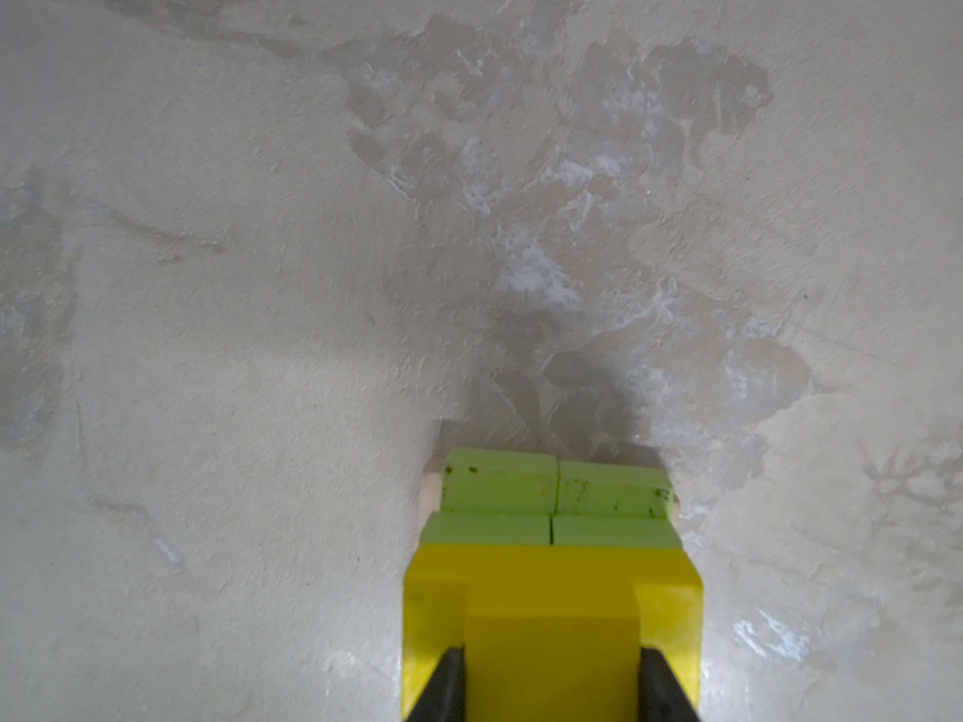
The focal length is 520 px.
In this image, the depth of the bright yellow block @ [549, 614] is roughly 9 centimeters.
